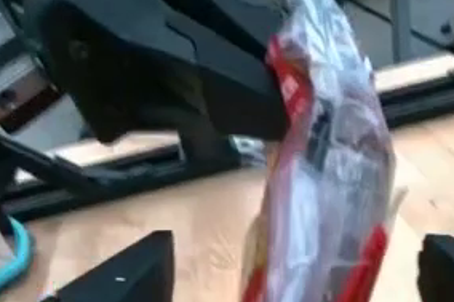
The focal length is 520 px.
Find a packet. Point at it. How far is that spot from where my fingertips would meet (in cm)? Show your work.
Where the fingertips would meet: at (293, 252), depth ≈ 10.9 cm
Packet: at (314, 232), depth ≈ 8.7 cm
Ahead = object depth - fingertip depth = 8.7 - 10.9 = -2.2 cm
Right of the fingertips ≈ 0.1 cm
Down from the fingertips ≈ -0.7 cm
Straight-line distance = sqrt(ahead^2 + right^2 + down^2) = sqrt((-2.2)^2 + 0.1^2 + (-0.7)^2) = 2.3 cm
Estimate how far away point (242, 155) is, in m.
0.586
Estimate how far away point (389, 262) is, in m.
0.414
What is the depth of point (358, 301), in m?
0.090
